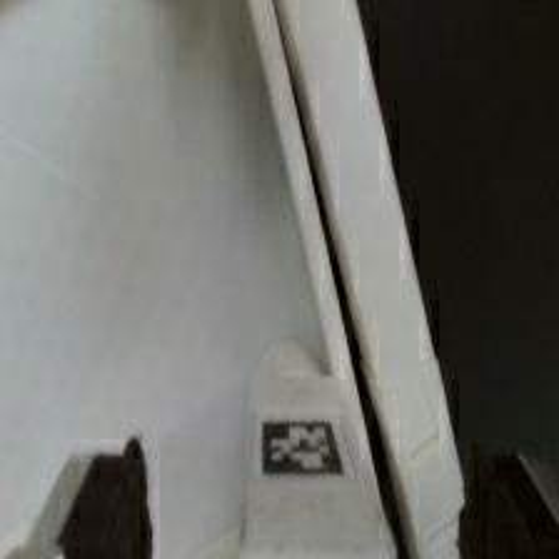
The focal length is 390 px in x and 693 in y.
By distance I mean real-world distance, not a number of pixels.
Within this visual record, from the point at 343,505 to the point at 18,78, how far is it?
14.4 centimetres

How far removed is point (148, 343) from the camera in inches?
6.26

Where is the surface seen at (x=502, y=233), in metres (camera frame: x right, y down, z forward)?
(0.092, -0.010, 0.166)

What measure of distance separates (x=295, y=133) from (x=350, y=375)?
5.1 centimetres

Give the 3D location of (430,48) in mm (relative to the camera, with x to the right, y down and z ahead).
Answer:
(58, -50, 157)

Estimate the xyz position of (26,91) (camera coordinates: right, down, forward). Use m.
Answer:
(-0.096, -0.038, 0.147)

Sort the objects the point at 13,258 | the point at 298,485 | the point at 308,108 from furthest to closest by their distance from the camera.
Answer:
the point at 13,258 → the point at 308,108 → the point at 298,485

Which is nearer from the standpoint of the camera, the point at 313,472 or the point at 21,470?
the point at 313,472

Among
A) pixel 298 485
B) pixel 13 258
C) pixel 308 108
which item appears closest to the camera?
pixel 298 485

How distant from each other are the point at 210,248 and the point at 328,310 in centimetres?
5.2

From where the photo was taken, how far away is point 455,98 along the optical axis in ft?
0.523

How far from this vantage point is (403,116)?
0.158m

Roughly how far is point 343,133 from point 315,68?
1.5 cm

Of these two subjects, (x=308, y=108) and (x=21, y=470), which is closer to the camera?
(x=308, y=108)

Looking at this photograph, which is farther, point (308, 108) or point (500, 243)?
point (500, 243)

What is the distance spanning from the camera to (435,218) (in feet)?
0.536

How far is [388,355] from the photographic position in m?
0.140

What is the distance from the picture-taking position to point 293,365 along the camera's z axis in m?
0.155

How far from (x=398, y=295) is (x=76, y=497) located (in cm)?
10.3

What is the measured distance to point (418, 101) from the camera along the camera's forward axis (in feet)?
0.520

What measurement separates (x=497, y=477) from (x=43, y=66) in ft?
0.529

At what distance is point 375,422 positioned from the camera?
148 mm

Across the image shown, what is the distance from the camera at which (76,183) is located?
15.1 cm
